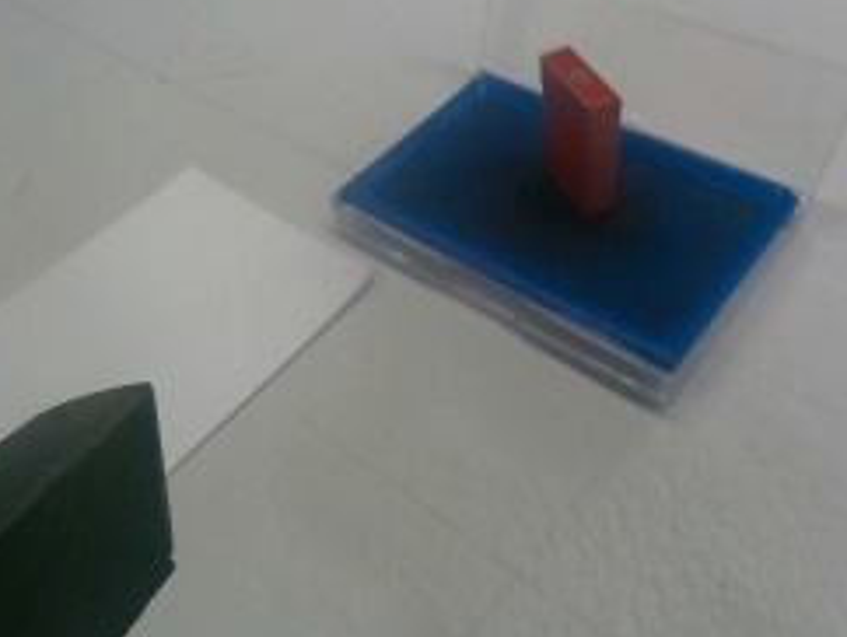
Which side of centre would the red block at column 582, row 103 appear on in a copy of this photo wrongly mirrored left-to-right once, right or left?
left

Which side of the photo is the red block at column 582, row 103 not on, right or left?
left

